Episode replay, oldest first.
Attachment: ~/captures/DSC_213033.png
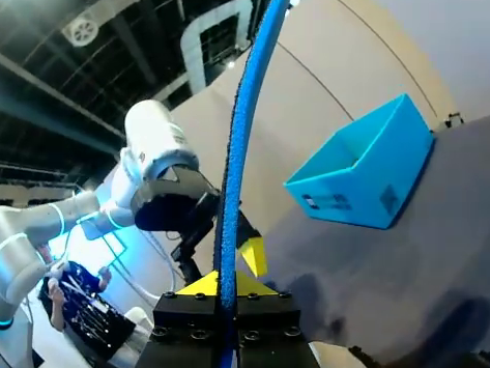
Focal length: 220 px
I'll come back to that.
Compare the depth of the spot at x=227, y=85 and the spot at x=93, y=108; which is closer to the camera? the spot at x=227, y=85
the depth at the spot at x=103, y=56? 11.1 ft
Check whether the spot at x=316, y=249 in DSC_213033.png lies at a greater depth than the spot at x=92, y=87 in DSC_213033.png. no
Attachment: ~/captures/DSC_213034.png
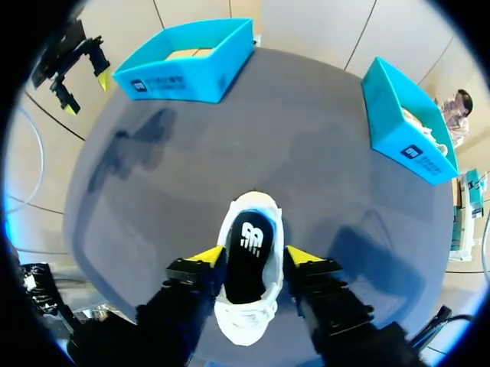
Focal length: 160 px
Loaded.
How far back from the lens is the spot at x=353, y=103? 1.2 ft
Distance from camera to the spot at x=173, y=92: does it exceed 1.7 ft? no
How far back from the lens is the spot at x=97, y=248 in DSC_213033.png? 4.8 ft
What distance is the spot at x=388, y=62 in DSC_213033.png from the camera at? 4.8 ft
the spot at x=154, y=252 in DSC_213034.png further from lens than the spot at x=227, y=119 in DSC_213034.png no
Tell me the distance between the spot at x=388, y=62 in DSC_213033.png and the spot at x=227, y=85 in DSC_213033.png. 5.3 ft
